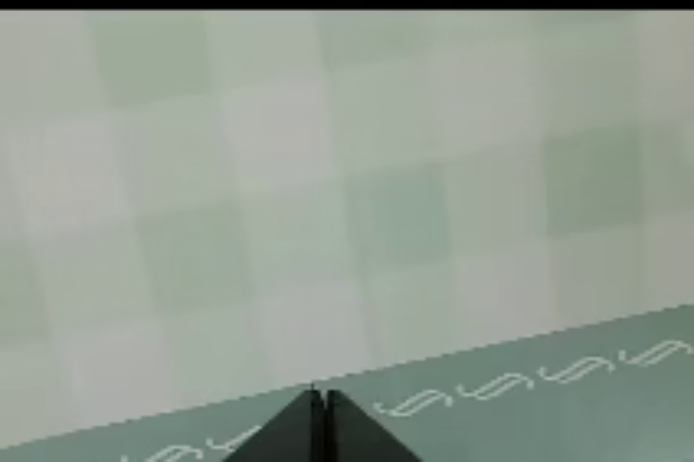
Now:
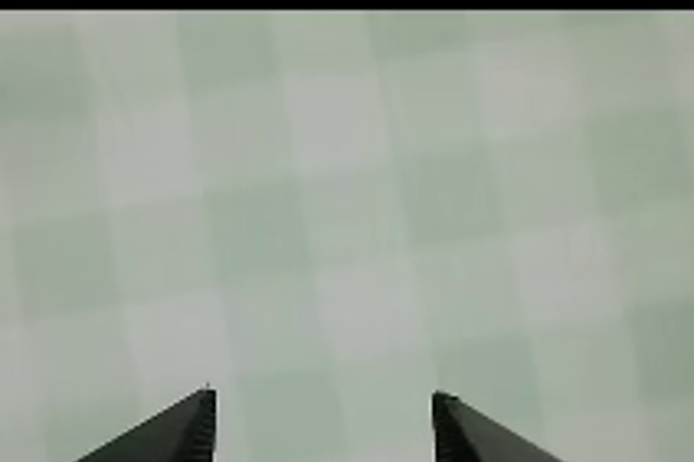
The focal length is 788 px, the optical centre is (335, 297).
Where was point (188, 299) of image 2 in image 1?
out of view
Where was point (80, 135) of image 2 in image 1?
out of view
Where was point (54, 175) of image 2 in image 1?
out of view
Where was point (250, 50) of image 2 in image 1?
out of view
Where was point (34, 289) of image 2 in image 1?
out of view
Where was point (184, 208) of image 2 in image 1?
out of view
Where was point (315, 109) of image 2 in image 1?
out of view
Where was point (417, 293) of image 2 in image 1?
out of view
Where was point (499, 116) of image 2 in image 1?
out of view
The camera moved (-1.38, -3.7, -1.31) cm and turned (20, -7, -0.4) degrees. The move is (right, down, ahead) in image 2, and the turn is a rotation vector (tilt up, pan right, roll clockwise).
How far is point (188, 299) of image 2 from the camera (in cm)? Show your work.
In image 1: out of view, so can't triangulate
Depth by eye ≈ 32.0 cm
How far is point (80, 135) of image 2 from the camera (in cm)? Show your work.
In image 1: out of view, so can't triangulate
Depth by eye ≈ 32.5 cm
